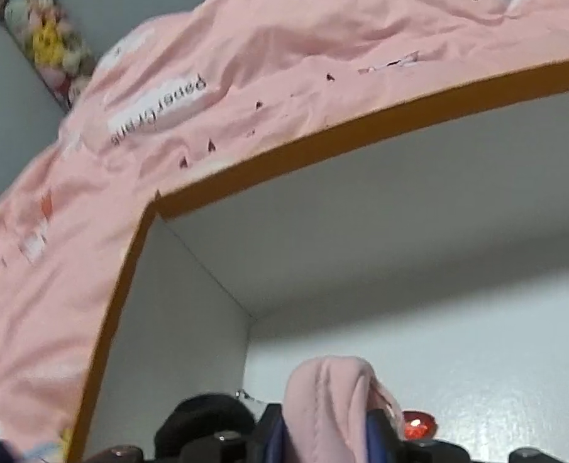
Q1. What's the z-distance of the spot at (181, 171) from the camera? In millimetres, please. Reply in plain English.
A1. The spot at (181, 171) appears at a camera distance of 540 millimetres.

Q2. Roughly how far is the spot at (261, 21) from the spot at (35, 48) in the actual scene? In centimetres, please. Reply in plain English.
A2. Measured point to point, the spot at (261, 21) and the spot at (35, 48) are 184 centimetres apart.

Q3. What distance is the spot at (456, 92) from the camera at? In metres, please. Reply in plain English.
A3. The camera sees the spot at (456, 92) at a depth of 0.20 metres.

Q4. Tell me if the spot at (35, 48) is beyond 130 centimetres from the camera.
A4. yes

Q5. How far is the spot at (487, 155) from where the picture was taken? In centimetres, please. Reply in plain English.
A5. The distance between the lens and the spot at (487, 155) is 22 centimetres.

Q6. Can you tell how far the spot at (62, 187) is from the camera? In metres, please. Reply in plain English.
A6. Relative to the camera, the spot at (62, 187) sits at a depth of 0.68 metres.

